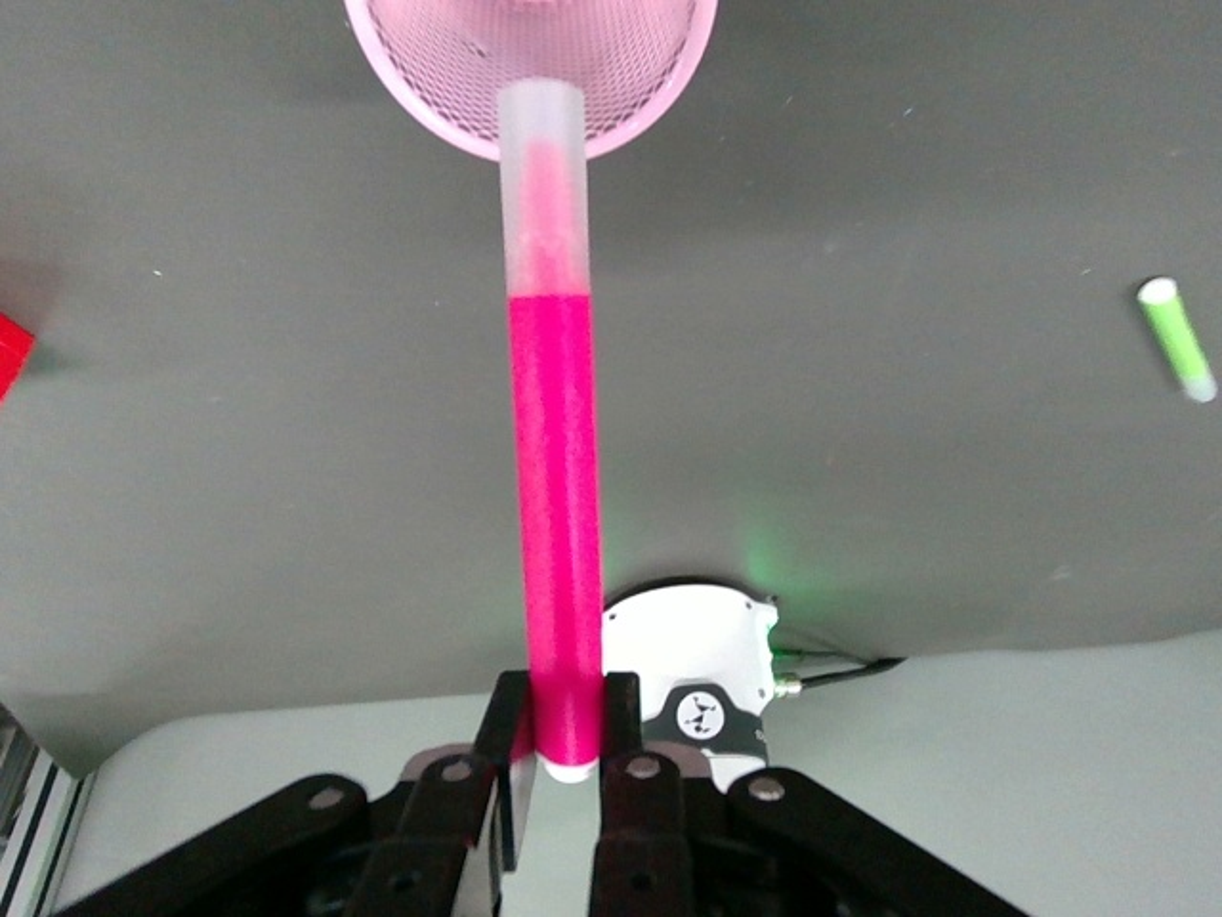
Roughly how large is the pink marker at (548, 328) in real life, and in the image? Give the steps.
True size: about 13.0 cm
Edge pixels: (539, 80), (567, 781)
Size in pixels = sqrt((567 - 539)^2 + (781 - 80)^2) = 702 px
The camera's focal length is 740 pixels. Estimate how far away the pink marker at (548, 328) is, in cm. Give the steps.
Depth = focal length * true size / size in pixels = 740 * 13.0 / 702 = 13.7 cm
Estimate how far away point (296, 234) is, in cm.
33.6
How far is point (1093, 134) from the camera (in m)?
0.327
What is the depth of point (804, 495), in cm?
55.6
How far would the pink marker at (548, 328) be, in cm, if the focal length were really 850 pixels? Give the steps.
Depth = focal length * true size / size in pixels = 850 * 13.0 / 702 = 15.7 cm
